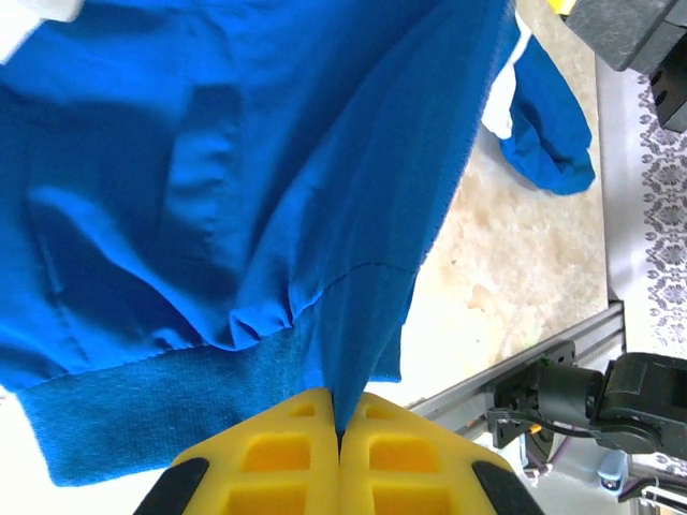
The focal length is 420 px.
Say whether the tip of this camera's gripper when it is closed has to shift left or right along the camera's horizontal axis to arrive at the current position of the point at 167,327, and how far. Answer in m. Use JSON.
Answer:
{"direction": "left", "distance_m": 0.085}

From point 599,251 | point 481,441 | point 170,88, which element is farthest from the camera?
point 599,251

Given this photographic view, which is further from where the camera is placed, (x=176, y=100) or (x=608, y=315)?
(x=608, y=315)

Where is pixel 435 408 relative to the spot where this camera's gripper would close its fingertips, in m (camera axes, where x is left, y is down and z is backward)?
(-0.086, 0.095, -0.277)

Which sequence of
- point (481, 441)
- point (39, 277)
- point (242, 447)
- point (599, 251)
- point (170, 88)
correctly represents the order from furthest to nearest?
1. point (599, 251)
2. point (481, 441)
3. point (170, 88)
4. point (39, 277)
5. point (242, 447)

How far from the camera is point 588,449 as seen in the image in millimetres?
584

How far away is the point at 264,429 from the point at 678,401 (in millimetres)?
422

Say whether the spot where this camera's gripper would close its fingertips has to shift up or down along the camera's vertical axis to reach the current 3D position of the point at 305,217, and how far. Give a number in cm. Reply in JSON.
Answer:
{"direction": "up", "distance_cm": 5.7}

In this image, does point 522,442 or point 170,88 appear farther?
point 522,442

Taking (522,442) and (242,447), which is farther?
(522,442)

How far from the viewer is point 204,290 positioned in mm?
217

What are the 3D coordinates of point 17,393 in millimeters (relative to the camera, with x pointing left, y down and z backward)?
(139, 58, -182)

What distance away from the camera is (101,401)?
19.7 cm

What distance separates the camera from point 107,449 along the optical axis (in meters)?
0.20

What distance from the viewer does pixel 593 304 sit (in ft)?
1.99

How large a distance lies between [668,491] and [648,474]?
3.2 centimetres

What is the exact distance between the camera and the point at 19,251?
183 mm

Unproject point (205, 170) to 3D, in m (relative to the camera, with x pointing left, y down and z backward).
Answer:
(0.068, -0.047, -0.219)

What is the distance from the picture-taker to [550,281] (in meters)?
0.52

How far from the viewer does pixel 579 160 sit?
1.628 ft

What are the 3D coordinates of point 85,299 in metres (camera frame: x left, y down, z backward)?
(0.116, 0.018, -0.194)

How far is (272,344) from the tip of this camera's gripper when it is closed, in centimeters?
13.6

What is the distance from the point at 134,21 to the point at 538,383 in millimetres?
473

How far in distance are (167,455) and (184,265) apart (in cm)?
9.4

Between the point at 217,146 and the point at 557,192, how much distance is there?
0.45 m

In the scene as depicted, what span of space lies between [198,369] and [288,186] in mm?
107

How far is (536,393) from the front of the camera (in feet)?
1.48
